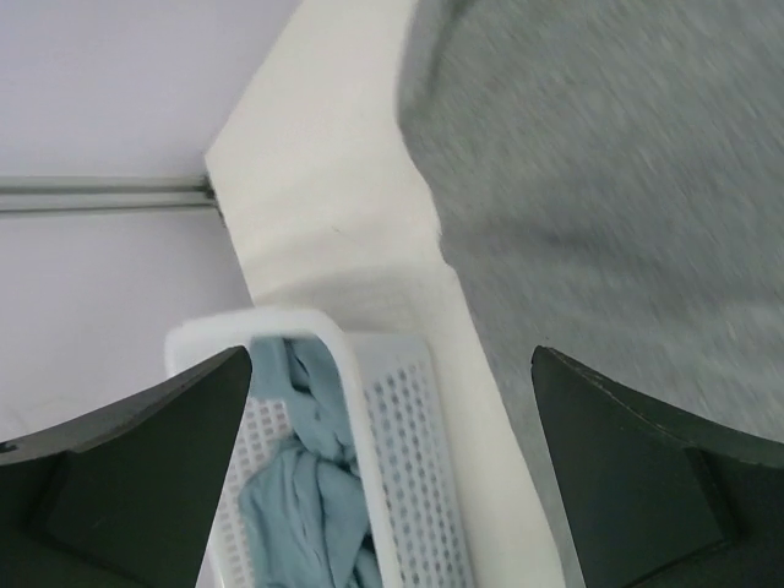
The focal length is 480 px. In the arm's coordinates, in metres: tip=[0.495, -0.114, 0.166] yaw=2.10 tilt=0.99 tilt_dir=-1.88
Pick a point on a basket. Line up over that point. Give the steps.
Basket: at (410, 430)
Where the gripper would land: (595, 292)
Error right in the picture ≈ -0.085 m
Error up in the picture ≈ -0.093 m
Picture right, in the arm's axes = (cos(yaw), sin(yaw)) = (cos(2.10), sin(2.10)) = (-0.505, 0.863)
Picture up, in the arm's axes = (-sin(yaw), cos(yaw)) = (-0.863, -0.505)
Move = error right × picture right + error up × picture up = -0.085 × (-0.505, 0.863) + (-0.093) × (-0.863, -0.505) = (0.123, -0.026) m
New position = tip + move = (0.495, -0.114) + (0.123, -0.026) = (0.618, -0.140) m
Length of the move = √(0.123² + (-0.026)²) = 0.126 m
Lined up to begin with (within 0.02 m)? 0.126 ≥ 0.02, so no
